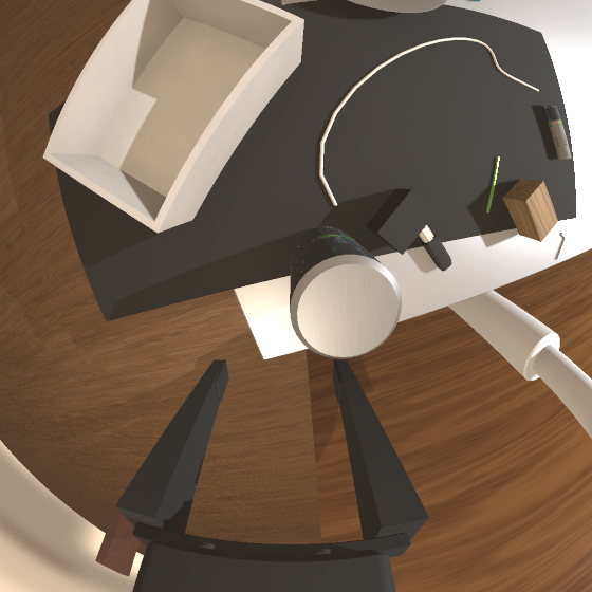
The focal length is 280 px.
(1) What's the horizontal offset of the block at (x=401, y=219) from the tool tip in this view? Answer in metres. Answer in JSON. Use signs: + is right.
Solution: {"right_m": 0.099}
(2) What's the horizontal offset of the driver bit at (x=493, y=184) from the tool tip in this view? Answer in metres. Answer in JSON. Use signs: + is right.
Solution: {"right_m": 0.226}
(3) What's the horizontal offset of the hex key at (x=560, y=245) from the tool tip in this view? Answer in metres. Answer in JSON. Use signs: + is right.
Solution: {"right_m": 0.386}
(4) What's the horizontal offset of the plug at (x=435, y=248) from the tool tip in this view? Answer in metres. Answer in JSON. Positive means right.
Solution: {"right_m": 0.150}
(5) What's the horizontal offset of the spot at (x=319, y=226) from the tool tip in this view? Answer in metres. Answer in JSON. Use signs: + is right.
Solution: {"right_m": 0.033}
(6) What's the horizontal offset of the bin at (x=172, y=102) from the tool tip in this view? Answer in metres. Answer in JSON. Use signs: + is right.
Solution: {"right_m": -0.106}
